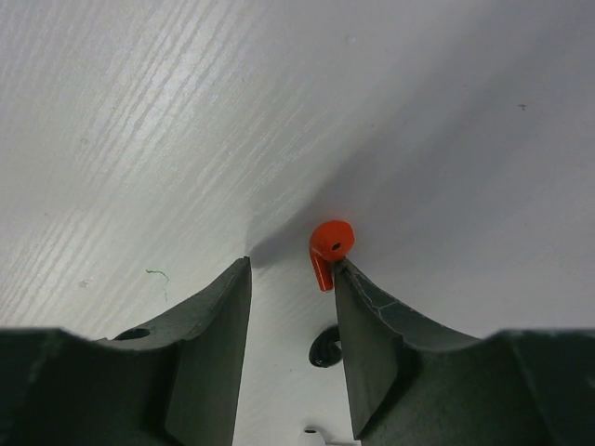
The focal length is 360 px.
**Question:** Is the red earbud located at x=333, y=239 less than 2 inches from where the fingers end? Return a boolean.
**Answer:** True

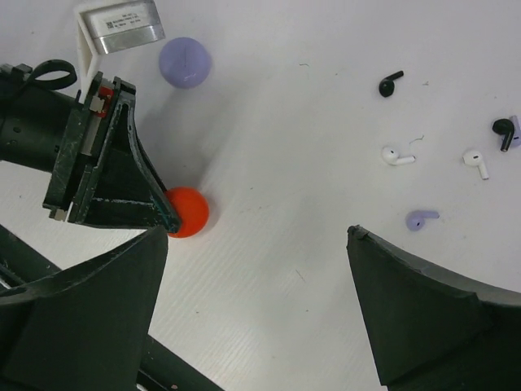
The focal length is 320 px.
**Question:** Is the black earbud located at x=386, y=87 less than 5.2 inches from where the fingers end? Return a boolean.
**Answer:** False

